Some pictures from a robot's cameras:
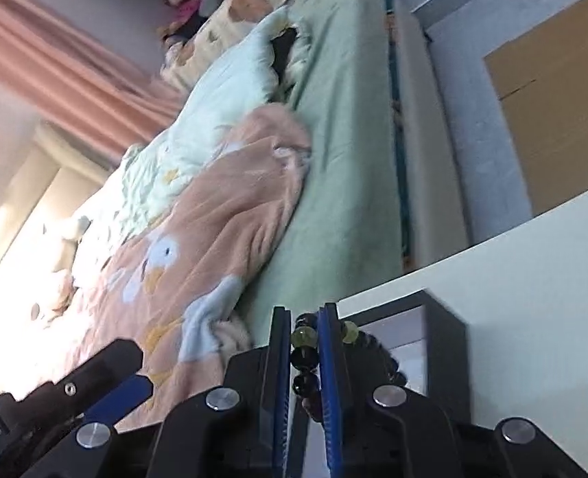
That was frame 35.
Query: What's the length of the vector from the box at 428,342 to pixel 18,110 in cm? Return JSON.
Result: {"answer_cm": 285}
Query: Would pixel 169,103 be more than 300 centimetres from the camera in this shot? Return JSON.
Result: {"answer": false}
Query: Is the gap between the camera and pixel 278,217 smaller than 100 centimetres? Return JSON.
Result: {"answer": true}
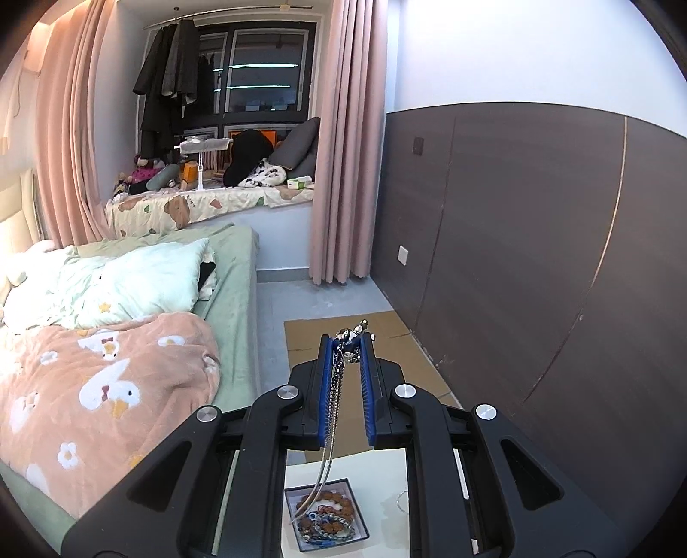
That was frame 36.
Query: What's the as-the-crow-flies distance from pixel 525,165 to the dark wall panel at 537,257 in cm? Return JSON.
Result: {"answer_cm": 30}
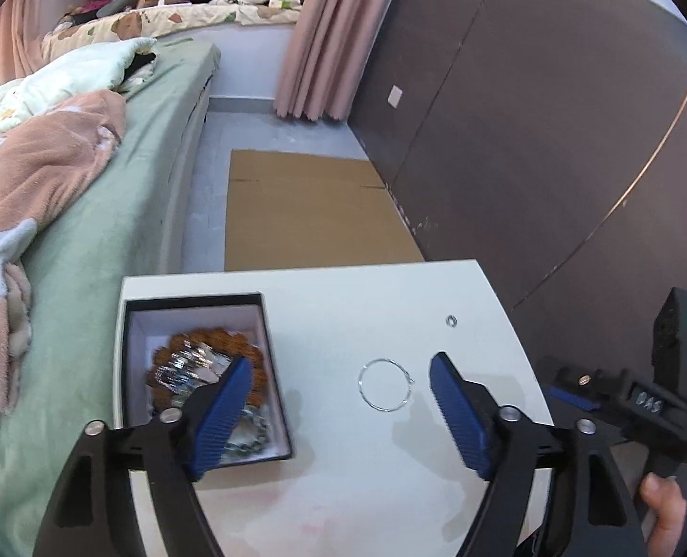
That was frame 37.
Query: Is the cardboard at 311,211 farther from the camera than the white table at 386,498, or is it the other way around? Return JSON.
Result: {"answer": "cardboard"}
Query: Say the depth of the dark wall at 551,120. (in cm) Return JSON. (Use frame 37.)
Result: {"answer_cm": 52}
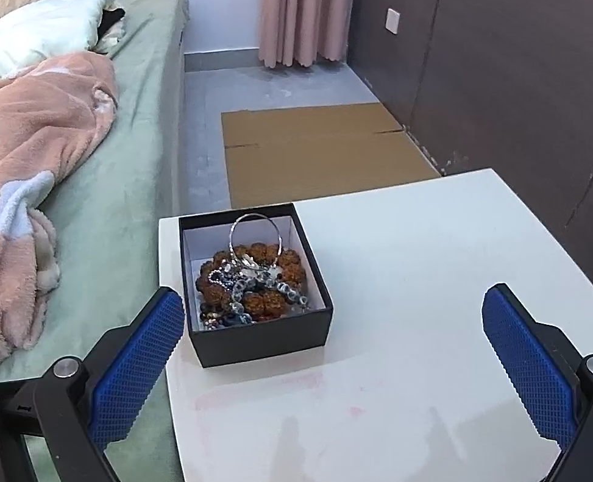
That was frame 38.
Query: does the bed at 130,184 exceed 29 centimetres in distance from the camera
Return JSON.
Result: {"answer": true}
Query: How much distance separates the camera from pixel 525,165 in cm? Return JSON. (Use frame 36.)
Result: {"answer_cm": 65}
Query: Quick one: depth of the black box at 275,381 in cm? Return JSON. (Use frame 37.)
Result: {"answer_cm": 17}
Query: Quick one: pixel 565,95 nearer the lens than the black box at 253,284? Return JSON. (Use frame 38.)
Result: {"answer": false}
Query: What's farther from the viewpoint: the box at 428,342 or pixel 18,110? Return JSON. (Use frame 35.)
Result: {"answer": "pixel 18,110"}
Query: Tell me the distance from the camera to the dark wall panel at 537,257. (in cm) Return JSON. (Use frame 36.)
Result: {"answer_cm": 66}
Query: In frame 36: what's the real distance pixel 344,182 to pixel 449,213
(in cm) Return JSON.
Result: {"answer_cm": 70}
